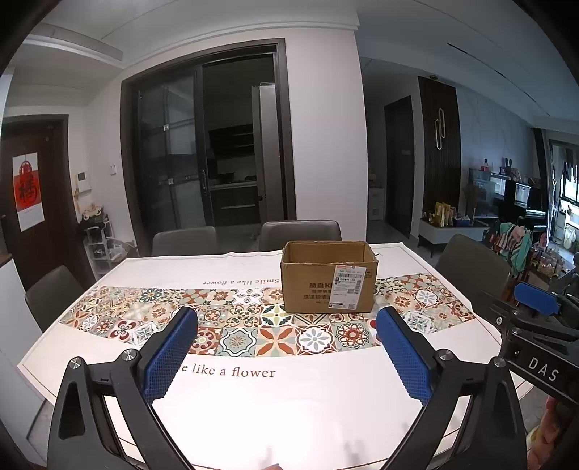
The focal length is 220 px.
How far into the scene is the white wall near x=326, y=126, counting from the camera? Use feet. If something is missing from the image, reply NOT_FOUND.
5 ft from the camera.

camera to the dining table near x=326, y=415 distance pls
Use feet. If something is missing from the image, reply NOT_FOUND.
Maybe 1 ft.

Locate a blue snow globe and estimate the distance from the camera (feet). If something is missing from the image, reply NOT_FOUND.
NOT_FOUND

